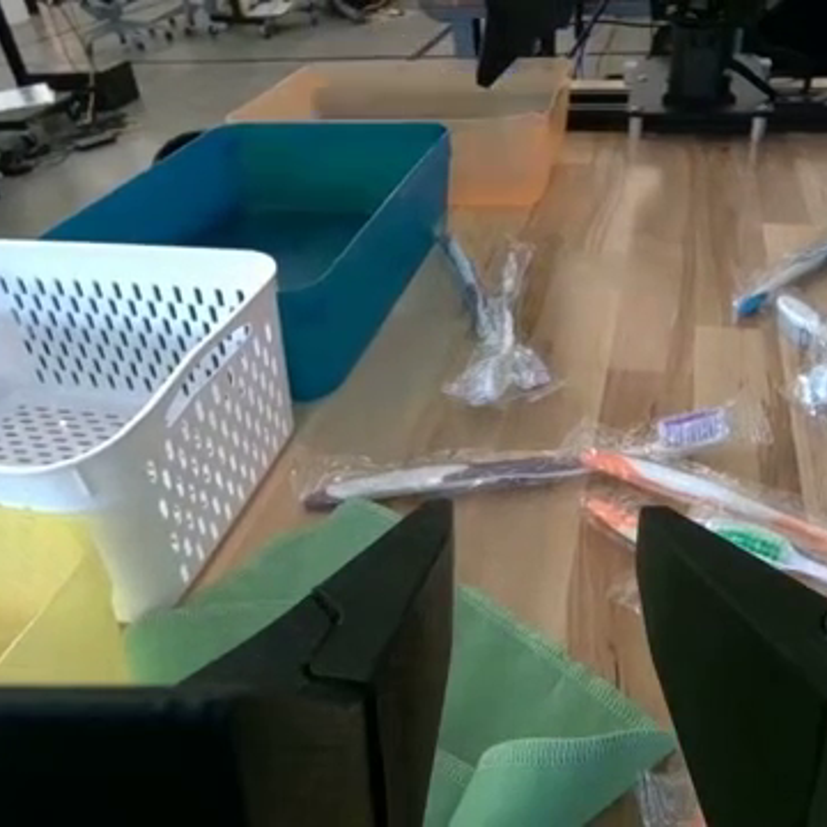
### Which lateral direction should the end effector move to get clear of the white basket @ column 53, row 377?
right

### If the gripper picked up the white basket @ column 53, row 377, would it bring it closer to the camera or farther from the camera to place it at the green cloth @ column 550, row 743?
closer

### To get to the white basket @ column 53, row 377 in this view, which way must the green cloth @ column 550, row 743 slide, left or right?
left

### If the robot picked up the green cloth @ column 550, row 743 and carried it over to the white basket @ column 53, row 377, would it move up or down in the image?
up

